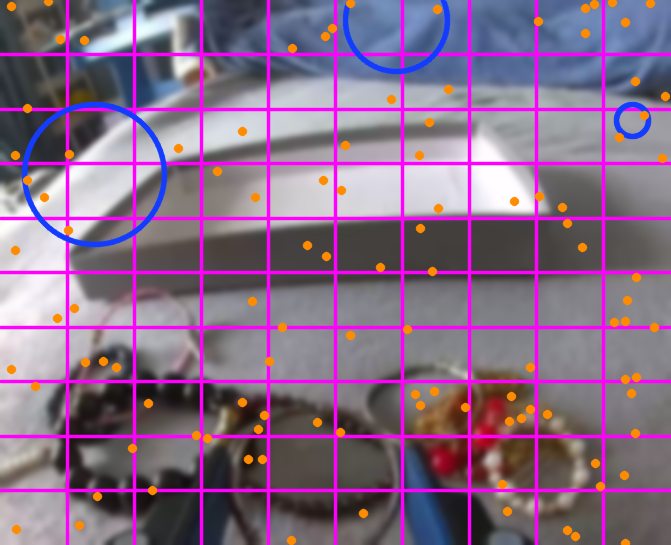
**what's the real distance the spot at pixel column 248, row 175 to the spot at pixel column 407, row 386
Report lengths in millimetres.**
Best guess: 295 mm.

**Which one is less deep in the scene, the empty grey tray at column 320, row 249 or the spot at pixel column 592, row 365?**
the spot at pixel column 592, row 365

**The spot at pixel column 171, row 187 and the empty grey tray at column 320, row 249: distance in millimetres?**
Just about 235 mm.

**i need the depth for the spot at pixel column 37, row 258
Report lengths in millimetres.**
That's 369 mm.

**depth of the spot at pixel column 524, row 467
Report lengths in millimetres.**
Somewhere near 138 mm.

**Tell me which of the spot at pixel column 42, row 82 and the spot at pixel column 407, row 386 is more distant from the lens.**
The spot at pixel column 42, row 82 is the farther one.

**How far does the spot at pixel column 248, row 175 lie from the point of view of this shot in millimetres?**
Roughly 417 mm.

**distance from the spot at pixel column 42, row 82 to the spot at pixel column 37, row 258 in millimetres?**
About 2006 mm.

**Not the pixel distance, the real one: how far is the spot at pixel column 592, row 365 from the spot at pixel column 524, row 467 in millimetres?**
It's about 67 mm.

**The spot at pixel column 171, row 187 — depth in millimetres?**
I'd say 407 mm.

